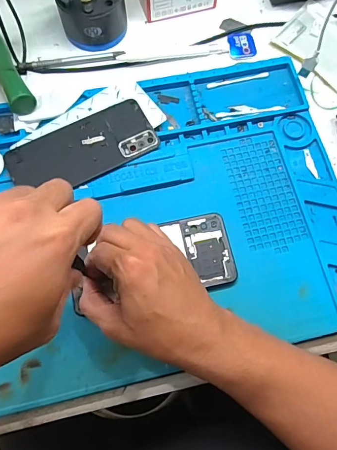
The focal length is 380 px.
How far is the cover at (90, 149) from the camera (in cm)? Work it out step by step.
Opposite edges: (12, 182), (150, 122)
True size ≈ 16.4 cm
Apparent size = √((150 − 12)² + (182 − 122)²) = 150 px
Distance from the camera = focal length × true size / apparent size = 380 × 16.4 / 150 = 41.5 cm
